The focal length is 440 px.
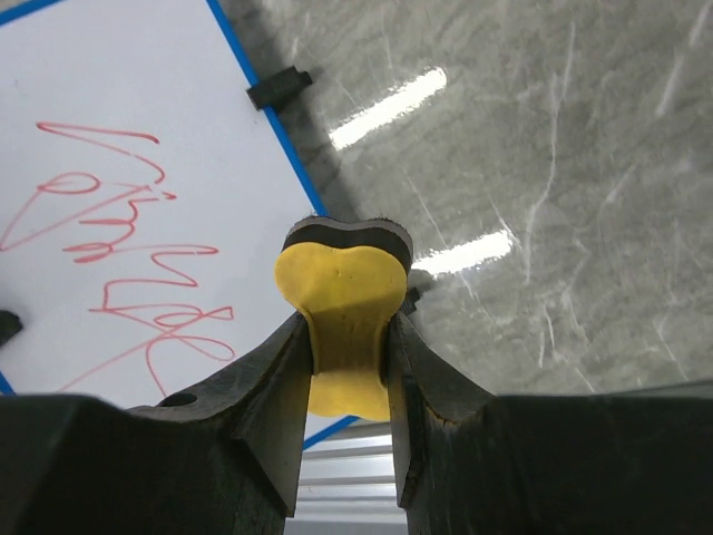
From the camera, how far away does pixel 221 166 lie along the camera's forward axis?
0.835 feet

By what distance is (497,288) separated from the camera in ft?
0.86

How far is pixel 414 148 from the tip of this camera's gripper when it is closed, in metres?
0.14

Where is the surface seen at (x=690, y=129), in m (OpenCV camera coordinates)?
(0.146, -0.061, 0.194)

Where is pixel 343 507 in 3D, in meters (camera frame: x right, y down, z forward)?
(-0.020, 0.223, 0.400)

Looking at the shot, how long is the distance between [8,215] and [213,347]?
0.434 feet

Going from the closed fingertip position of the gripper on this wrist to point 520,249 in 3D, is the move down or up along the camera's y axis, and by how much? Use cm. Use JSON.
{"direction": "up", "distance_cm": 2.8}

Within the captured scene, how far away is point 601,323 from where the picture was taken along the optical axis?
9.55 inches

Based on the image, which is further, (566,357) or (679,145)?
(566,357)

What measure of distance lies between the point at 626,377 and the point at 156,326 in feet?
0.90

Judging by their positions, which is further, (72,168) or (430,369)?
(72,168)

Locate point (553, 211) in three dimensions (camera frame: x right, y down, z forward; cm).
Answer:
(10.0, -2.9, 23.2)

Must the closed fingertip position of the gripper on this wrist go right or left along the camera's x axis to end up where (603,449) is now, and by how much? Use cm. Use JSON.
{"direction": "right", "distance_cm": 2.3}

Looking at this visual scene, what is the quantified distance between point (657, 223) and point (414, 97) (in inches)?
5.52

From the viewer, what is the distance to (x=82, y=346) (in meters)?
0.25

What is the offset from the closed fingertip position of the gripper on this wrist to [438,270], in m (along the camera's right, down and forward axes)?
(0.051, -0.015, 0.125)

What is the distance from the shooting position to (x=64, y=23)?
0.23m

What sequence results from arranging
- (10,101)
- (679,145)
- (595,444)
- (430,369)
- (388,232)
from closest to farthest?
1. (595,444)
2. (430,369)
3. (388,232)
4. (679,145)
5. (10,101)

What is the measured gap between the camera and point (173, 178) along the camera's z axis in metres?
0.25

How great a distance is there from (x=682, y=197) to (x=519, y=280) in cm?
8.8

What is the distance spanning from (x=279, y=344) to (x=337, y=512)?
36.6 cm

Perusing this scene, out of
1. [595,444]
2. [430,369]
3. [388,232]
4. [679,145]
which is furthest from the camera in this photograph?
[679,145]

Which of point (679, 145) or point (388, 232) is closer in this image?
point (388, 232)

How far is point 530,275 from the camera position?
0.821ft

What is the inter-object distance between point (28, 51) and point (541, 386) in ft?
1.15

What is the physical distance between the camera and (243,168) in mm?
257

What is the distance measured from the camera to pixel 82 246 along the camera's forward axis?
0.805 feet
